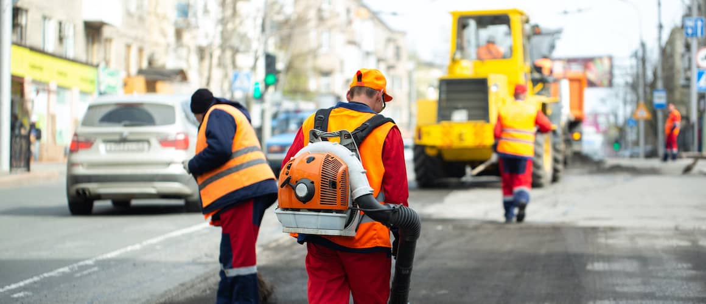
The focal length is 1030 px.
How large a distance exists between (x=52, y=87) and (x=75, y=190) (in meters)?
23.9

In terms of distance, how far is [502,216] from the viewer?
13953 mm

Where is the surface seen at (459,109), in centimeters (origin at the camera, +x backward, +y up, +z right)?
(-1861, 78, 194)

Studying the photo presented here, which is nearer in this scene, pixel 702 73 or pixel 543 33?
pixel 543 33

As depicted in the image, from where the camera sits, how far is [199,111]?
6555 millimetres

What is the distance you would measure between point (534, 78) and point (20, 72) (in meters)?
18.9

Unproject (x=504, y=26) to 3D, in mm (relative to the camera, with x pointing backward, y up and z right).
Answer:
(-19297, 2364, 2857)

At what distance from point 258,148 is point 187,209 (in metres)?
7.42

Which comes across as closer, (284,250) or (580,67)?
(284,250)

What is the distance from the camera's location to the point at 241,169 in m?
6.36

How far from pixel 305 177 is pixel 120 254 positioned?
566cm

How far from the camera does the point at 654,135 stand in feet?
237

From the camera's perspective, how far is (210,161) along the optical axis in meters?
6.26

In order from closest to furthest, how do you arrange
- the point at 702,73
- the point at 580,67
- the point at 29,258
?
the point at 29,258
the point at 702,73
the point at 580,67

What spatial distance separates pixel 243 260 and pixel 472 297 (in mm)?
1822

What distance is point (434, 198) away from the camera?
17.3 meters

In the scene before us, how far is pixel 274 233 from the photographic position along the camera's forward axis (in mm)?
11602

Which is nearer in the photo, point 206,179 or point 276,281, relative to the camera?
point 206,179

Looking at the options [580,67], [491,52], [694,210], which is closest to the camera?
[694,210]

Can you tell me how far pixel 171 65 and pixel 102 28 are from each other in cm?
970

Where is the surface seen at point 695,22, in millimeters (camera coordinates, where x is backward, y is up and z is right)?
(-31812, 4011, 10618)

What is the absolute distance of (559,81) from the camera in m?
29.2

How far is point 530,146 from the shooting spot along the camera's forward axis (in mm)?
12562
